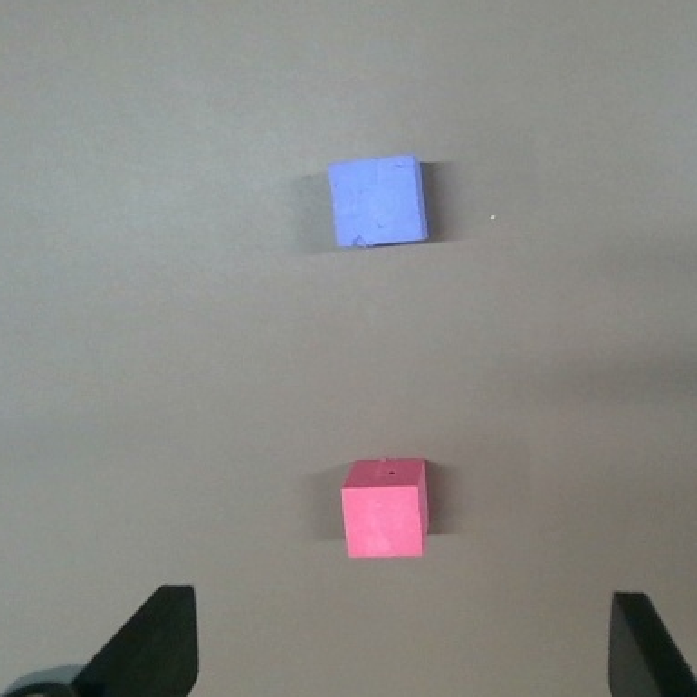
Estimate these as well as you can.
In reality, the purple-blue cube at pixel (377, 194) is sixty-three millimetres wide.
The width of the pinkish-red cube at pixel (384, 489) is sixty-five millimetres.
The camera is separated from the purple-blue cube at pixel (377, 194) by four hundred ninety-two millimetres.
The pinkish-red cube at pixel (384, 489) and the purple-blue cube at pixel (377, 194) sit about two hundred twenty-one millimetres from each other.
